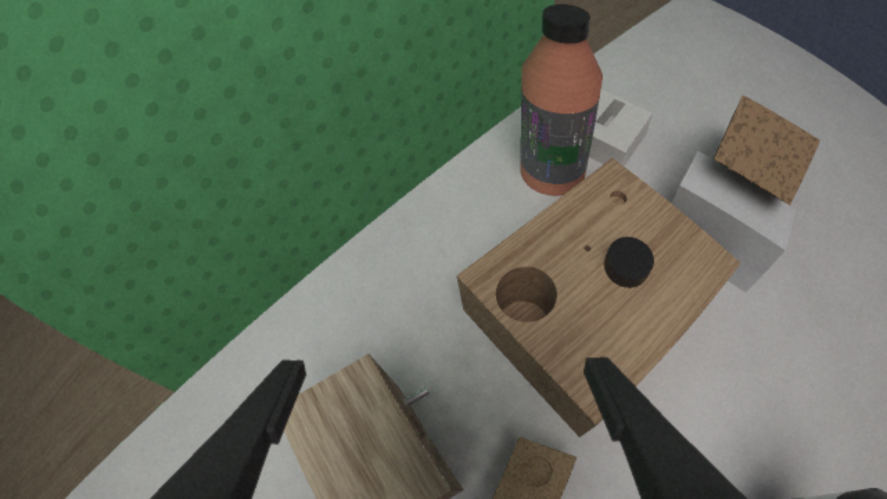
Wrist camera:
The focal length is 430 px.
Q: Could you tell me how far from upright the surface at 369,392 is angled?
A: 90°.
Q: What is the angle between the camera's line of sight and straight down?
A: 32°.
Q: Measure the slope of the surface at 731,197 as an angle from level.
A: 0°.
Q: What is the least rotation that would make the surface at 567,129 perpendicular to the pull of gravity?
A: 90°.
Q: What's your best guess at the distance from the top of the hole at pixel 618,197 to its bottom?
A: 0.6 cm.
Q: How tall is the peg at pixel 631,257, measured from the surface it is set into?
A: 1.1 cm.
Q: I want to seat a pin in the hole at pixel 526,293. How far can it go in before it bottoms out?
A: 4.9 cm.
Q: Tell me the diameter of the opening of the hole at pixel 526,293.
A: 3.6 cm.
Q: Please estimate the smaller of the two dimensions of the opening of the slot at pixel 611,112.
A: 1.2 cm.
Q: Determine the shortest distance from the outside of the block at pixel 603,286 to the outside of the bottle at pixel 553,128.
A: 2.1 cm.
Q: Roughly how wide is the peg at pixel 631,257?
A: 2.9 cm.
